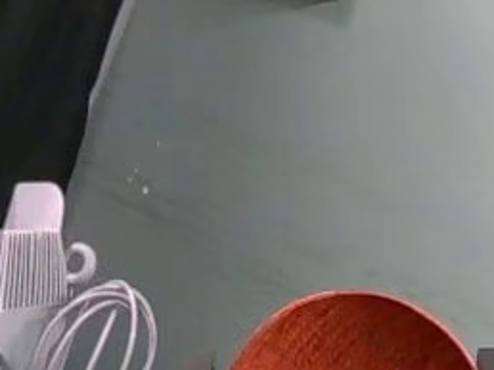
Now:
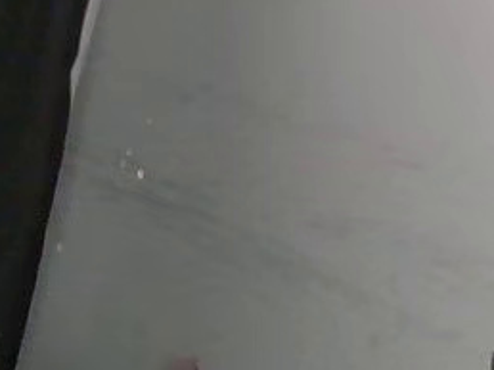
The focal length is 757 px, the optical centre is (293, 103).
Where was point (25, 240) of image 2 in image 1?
hidden
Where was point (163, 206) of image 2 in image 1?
[164, 220]
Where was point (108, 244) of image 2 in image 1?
[108, 249]
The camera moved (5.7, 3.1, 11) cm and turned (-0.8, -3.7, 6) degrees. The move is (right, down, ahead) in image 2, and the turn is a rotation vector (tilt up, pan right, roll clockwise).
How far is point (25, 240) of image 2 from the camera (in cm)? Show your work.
Match in image 1: hidden, so can't triangulate
Depth by eye ≈ 82.4 cm
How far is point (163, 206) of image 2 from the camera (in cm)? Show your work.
Match in image 1: (164, 220)
Lens distortion: small
Without the rotation = (164, 220) rotated by (0.8, 3.7, -6) degrees = (226, 218)
Disparity in x = 226 - 163 = 63 px
Pixels from centre = 226 - 293 = -67 px
Depth = (focal length · move right - pixels from centre · move ahead) / disparity = (757 · 5.7 - (-67) · 11) / 63 = (4314.9 - (-737)) / 63 = 5051.9 / 63 = 80.2 cm
